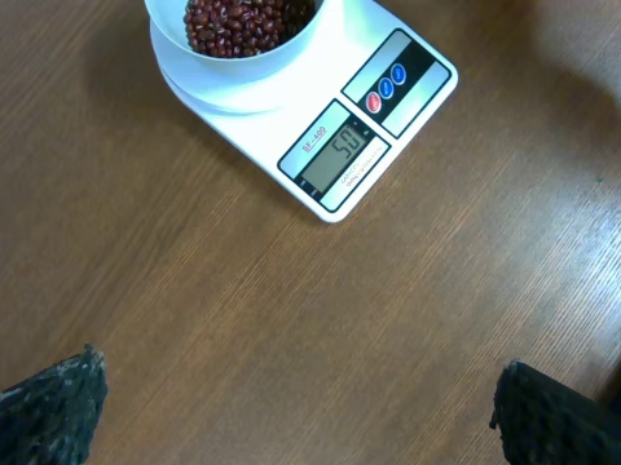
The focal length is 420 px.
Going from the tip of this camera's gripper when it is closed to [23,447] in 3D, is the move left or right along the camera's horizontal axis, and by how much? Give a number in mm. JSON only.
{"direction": "left", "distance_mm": 46}

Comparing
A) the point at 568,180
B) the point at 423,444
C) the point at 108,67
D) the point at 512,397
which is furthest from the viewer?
the point at 108,67

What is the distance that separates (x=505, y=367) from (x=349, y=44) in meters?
0.263

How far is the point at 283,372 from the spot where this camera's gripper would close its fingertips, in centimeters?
22.3

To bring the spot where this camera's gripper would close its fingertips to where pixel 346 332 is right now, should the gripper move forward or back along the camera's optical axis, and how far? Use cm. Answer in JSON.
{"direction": "forward", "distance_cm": 21.3}

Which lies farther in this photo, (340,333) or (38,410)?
(340,333)

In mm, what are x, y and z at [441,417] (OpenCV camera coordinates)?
(93, 131, 296)

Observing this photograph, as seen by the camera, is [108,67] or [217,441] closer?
[217,441]

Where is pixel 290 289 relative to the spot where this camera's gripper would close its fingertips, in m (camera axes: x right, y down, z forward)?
(-0.013, 0.009, 0.220)

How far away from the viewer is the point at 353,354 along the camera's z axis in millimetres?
306

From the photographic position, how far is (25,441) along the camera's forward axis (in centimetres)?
6.9

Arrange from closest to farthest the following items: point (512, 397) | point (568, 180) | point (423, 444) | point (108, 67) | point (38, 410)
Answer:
point (38, 410) < point (512, 397) < point (423, 444) < point (568, 180) < point (108, 67)

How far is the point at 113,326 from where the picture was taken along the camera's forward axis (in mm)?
318

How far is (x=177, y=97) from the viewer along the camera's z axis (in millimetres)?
320

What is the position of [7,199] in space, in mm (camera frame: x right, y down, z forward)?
(-248, -27, 339)

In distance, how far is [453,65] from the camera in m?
0.334

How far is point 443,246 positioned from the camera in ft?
1.029

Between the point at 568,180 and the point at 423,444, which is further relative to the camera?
the point at 568,180

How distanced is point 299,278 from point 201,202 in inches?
3.84

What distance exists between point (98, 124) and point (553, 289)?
0.377 meters

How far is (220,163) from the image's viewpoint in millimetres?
332

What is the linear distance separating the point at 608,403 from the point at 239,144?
32.1 cm

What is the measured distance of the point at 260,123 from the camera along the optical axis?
30.9cm

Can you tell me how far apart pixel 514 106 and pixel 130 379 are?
360 mm

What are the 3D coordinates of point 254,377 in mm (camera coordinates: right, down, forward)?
(-41, 107, 307)

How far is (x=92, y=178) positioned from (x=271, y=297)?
0.175 metres

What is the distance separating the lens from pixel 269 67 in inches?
10.80
